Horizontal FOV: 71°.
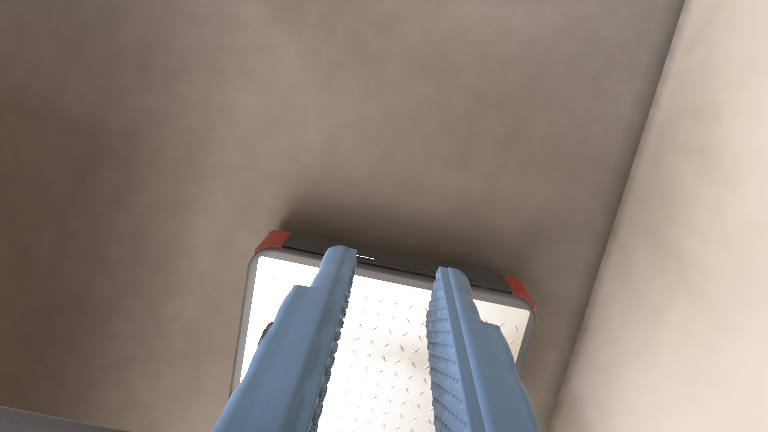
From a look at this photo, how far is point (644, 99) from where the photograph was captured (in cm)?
105.9

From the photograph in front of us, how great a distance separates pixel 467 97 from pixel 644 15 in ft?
1.190

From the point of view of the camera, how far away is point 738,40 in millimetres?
820

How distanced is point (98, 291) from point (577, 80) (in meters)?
1.117

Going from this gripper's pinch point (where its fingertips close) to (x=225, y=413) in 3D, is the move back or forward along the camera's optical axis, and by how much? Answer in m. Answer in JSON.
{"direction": "back", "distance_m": 0.109}

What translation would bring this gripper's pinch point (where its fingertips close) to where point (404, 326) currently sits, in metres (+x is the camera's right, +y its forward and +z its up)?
(0.035, 0.782, -0.176)

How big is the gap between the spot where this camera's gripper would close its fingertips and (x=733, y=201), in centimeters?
73.6

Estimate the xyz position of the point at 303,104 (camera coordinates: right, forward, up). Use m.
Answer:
(-0.163, 1.085, 0.225)

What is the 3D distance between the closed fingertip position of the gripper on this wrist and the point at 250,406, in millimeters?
110

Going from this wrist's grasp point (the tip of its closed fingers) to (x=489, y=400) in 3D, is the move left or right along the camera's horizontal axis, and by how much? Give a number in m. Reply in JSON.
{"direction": "right", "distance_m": 0.020}

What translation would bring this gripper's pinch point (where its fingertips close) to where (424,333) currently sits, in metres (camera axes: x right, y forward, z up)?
(0.071, 0.784, -0.189)

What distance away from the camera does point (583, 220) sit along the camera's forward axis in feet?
3.681

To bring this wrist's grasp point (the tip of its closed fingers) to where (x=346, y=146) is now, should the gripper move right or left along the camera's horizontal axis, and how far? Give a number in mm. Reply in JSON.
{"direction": "left", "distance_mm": 80}

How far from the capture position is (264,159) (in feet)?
3.660

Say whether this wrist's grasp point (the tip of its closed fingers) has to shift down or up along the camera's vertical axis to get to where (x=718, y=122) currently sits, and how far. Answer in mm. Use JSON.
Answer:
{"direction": "up", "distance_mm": 171}

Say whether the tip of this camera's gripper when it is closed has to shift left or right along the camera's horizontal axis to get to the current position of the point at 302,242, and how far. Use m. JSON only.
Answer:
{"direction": "left", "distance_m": 0.158}

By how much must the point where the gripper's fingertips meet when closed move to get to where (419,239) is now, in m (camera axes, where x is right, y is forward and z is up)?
(0.073, 0.939, -0.023)

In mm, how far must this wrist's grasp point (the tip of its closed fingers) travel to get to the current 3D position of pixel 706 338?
722

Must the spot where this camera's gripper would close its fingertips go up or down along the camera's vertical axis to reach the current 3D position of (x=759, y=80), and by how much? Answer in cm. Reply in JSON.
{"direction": "up", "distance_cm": 21.7}

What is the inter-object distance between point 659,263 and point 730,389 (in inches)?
10.57
